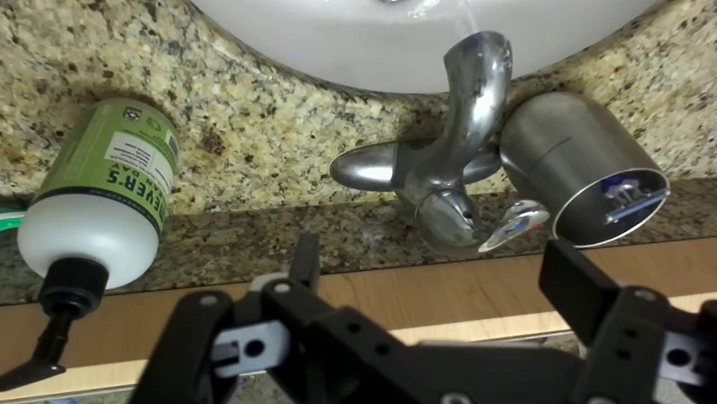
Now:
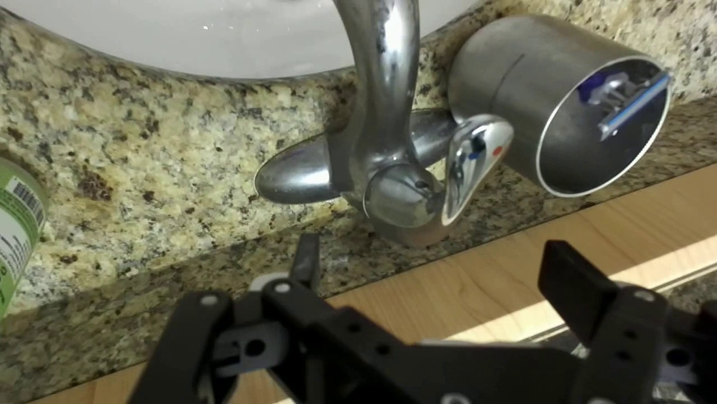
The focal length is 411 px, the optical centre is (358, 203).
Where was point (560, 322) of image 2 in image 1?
[534, 332]
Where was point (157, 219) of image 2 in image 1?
[248, 176]
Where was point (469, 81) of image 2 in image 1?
[523, 137]
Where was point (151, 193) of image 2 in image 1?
[251, 156]
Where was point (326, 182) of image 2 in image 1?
[387, 180]
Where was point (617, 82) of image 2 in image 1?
[630, 185]
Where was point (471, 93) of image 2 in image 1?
[522, 147]
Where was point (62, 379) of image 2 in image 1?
[165, 281]
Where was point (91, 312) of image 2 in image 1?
[183, 234]
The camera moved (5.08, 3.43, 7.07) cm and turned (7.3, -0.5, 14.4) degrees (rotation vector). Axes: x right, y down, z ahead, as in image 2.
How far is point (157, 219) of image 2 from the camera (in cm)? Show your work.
Same point in image 1: (248, 176)
Lens distortion: small
Corrected for the turn = (248, 176) rotated by (-7.3, 0.5, -14.4) degrees = (255, 256)
Parallax in x = 255 - 157 = 98 px
Pixels from centre = 255 - 358 = -103 px
Depth = (focal length · move right - pixels from centre · move ahead) / parallax = (411 · 5.08 - (-103) · 7.07) / 98 = (2087.88 - (-728.21)) / 98 = 2816.09 / 98 = 28.7 cm
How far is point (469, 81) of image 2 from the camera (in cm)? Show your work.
Same point in image 1: (523, 137)
Lens distortion: small
Corrected for the turn = (523, 137) rotated by (-7.3, 0.5, -14.4) degrees = (509, 151)
Parallax in y = 151 - 81 = 70 px
Pixels from centre = 151 - 203 = -52 px
Depth = (focal length · move down - pixels from centre · move ahead) / parallax = (411 · 3.43 - (-52) · 7.07) / 70 = (1409.73 - (-367.64)) / 70 = 1777.37 / 70 = 25.4 cm
